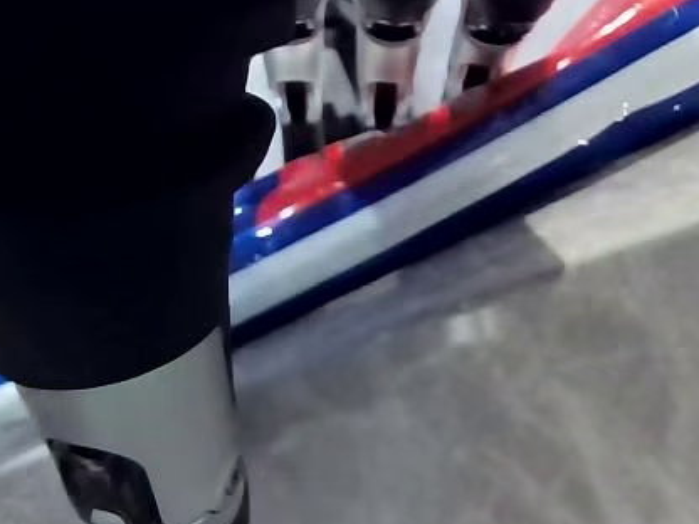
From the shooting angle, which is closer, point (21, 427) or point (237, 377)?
point (237, 377)

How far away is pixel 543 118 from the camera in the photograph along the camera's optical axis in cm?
10.8

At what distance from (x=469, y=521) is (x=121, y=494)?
0.254 feet

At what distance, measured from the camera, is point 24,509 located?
15.9 cm

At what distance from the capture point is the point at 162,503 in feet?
0.290

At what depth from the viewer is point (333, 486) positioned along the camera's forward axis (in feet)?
0.401

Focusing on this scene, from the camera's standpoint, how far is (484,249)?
10.5 cm

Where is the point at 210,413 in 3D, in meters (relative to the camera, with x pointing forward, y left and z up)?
(0.087, 0.023, -0.025)

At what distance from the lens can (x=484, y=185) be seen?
105mm

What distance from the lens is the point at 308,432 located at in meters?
0.118

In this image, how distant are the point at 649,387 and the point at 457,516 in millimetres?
53

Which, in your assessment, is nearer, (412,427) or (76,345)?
(76,345)

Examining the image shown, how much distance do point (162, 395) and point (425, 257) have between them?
55 millimetres

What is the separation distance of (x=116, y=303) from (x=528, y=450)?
95mm

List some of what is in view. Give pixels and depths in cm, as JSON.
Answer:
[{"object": "tube", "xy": [540, 130], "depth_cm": 10.7}]

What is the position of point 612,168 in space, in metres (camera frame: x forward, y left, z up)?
(0.105, -0.058, 0.021)

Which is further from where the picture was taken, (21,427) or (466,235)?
(21,427)

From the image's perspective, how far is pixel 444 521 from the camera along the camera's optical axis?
0.401ft
